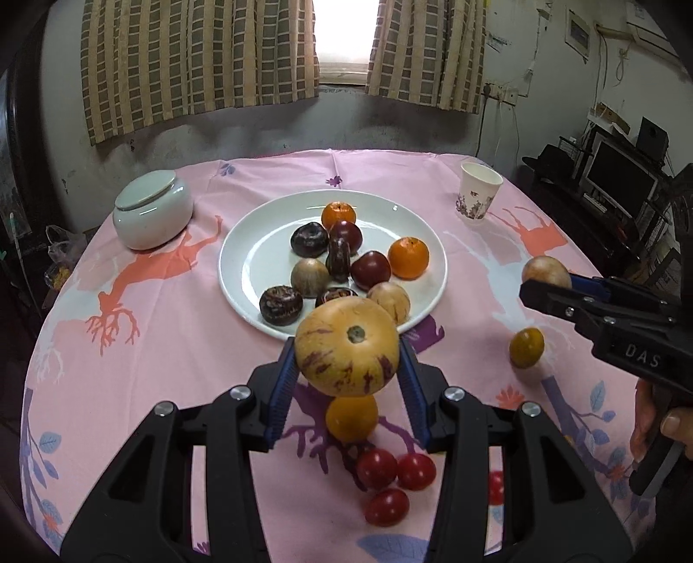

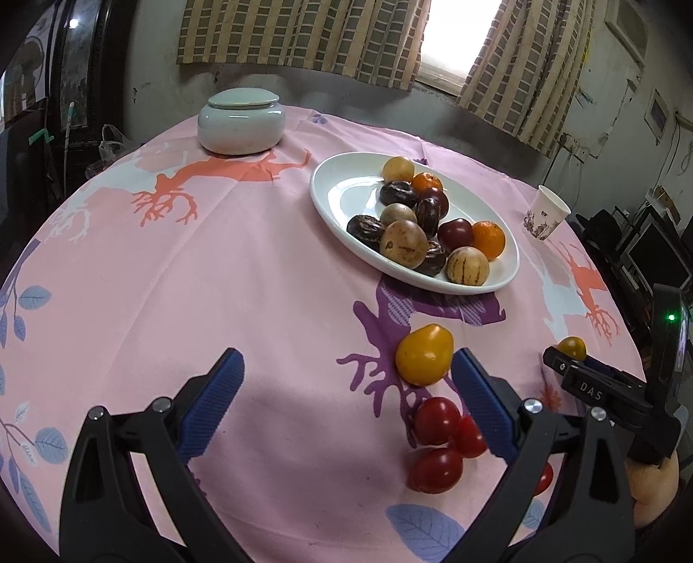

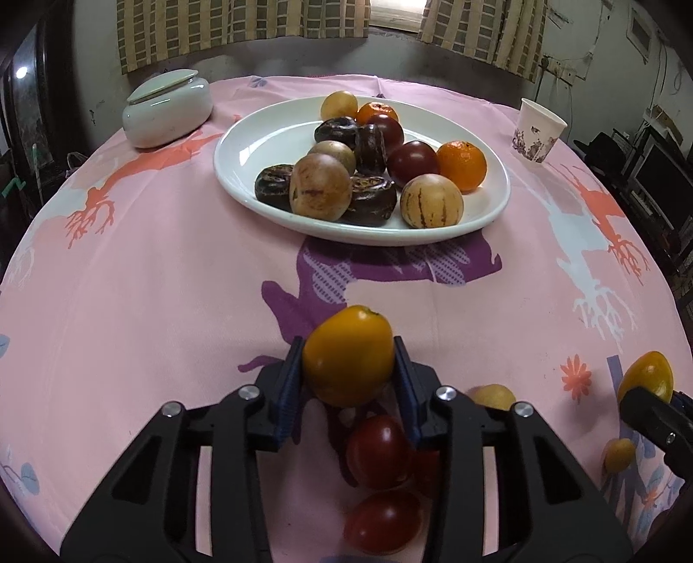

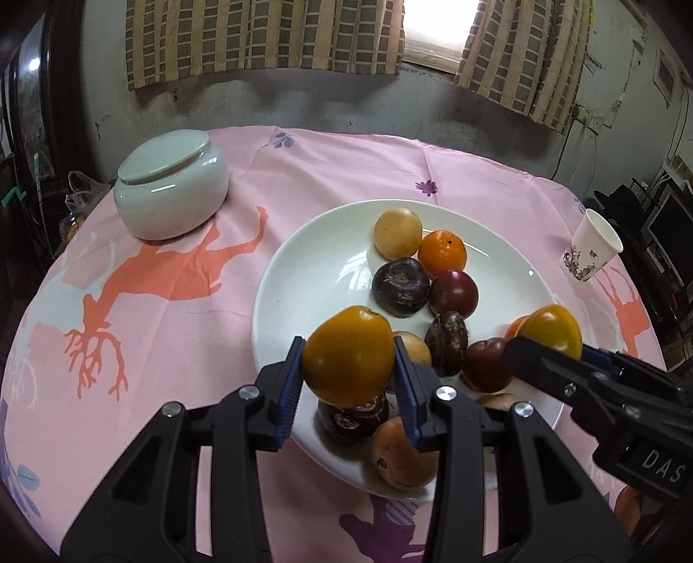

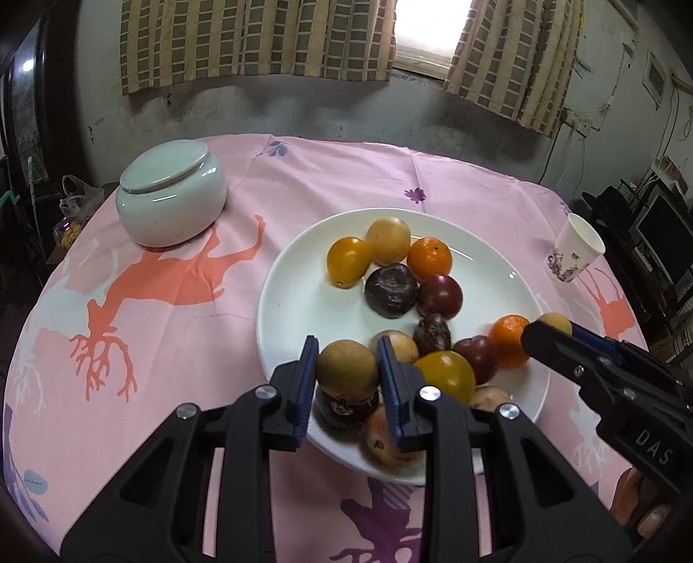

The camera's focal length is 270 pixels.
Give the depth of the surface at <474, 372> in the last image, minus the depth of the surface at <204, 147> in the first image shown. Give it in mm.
-665 millimeters
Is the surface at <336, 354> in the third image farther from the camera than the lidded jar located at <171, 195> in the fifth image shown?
no
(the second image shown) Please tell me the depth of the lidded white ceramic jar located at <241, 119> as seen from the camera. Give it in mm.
293 millimeters
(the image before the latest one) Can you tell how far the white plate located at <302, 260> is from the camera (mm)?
206 millimeters
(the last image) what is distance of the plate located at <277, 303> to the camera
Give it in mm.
195 millimeters
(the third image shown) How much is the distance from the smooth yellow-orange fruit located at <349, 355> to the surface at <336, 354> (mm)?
5 millimeters
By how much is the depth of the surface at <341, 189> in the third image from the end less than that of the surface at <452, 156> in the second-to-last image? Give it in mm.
263 millimeters
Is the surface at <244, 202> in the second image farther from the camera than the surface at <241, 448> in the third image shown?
yes
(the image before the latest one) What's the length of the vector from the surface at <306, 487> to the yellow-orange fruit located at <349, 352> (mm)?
105 millimeters
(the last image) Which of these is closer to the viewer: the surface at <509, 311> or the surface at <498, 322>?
the surface at <498, 322>
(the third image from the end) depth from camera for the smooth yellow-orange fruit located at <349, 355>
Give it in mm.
93 millimeters
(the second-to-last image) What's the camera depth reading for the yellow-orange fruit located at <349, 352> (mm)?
93 millimeters
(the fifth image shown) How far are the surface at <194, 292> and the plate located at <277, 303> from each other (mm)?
87 millimeters
